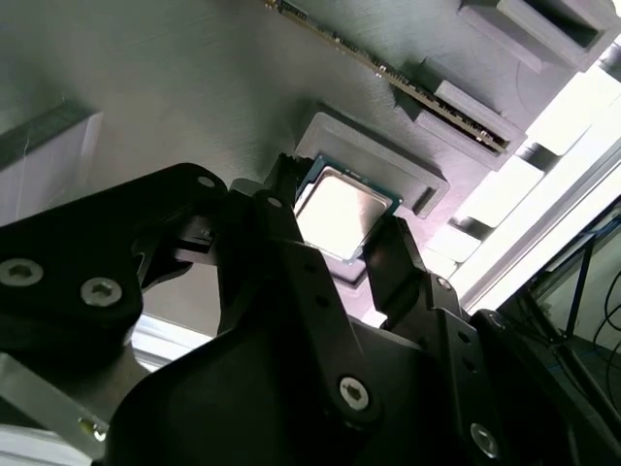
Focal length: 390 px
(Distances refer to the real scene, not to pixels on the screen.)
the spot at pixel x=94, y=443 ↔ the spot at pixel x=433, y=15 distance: 6 in
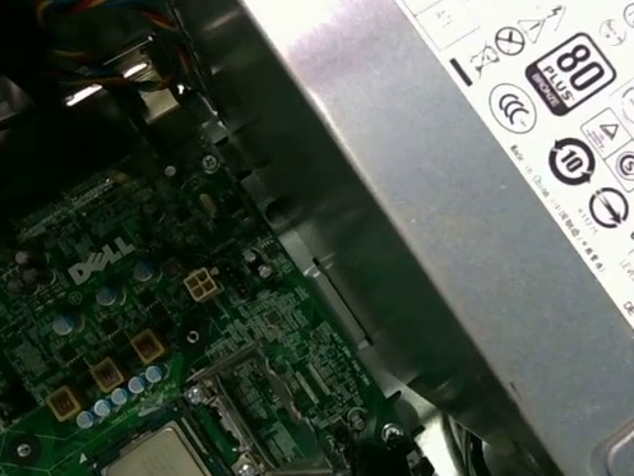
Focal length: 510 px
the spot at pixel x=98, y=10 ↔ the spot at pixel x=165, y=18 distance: 1 in
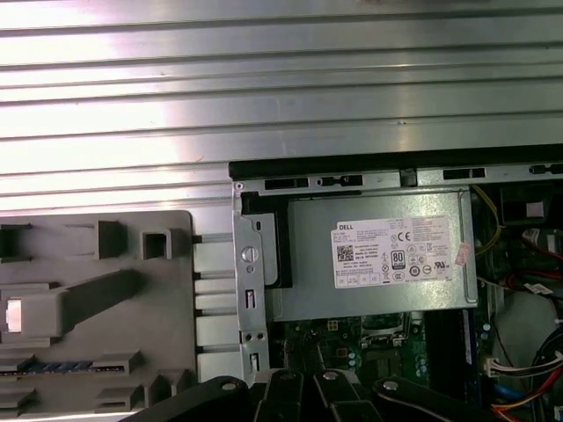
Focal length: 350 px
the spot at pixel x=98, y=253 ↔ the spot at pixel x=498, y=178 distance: 13 in
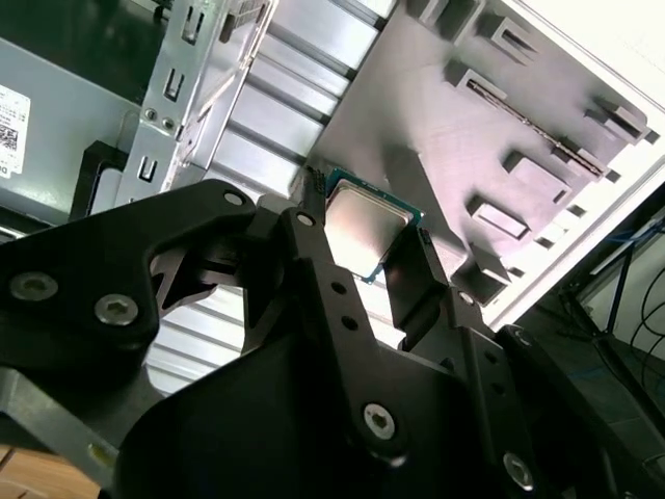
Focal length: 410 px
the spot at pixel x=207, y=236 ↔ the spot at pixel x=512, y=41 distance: 11 in
